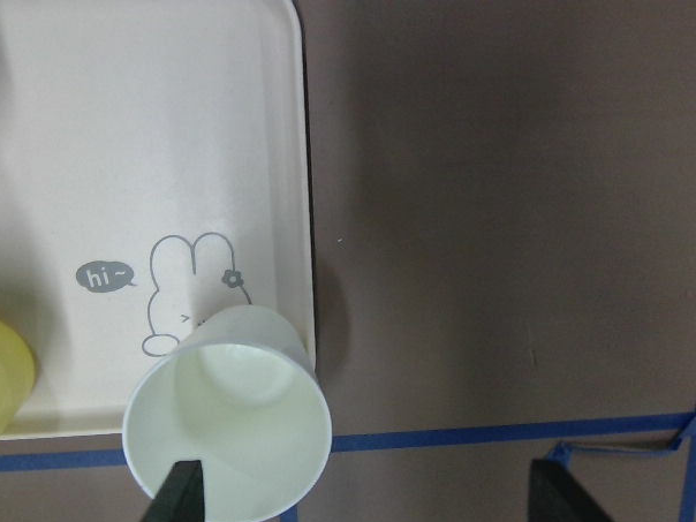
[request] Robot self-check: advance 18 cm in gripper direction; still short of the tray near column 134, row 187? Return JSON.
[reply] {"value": false}
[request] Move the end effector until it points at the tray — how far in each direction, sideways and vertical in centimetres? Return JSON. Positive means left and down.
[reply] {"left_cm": 10.8, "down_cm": -9.0}
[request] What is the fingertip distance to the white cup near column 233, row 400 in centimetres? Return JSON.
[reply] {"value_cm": 14.2}
